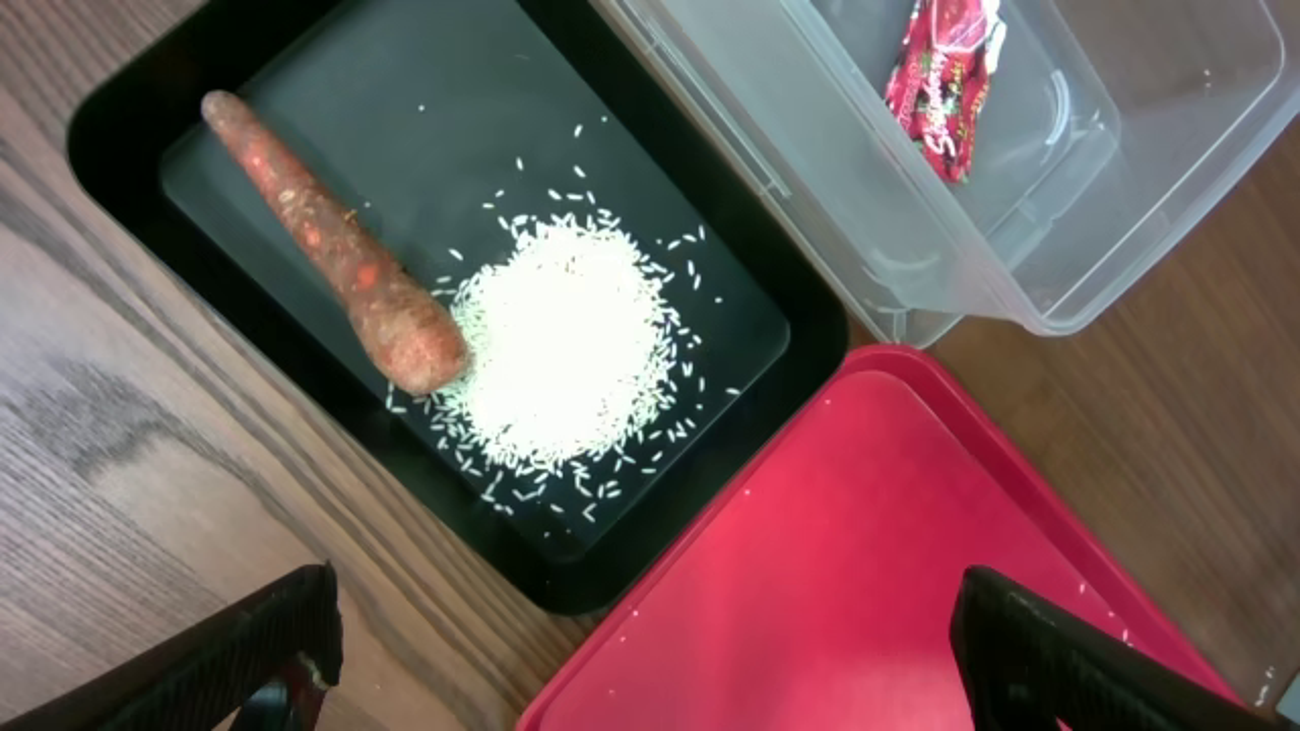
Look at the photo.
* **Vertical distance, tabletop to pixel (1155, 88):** 42mm
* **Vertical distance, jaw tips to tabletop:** 217mm
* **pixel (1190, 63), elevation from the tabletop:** 60mm
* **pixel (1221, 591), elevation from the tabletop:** 0mm
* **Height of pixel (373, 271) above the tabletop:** 27mm
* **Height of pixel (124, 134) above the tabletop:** 18mm
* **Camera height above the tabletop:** 308mm
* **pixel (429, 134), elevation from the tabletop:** 0mm
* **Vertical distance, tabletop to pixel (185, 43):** 29mm
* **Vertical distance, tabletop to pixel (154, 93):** 22mm
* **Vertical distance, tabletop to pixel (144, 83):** 28mm
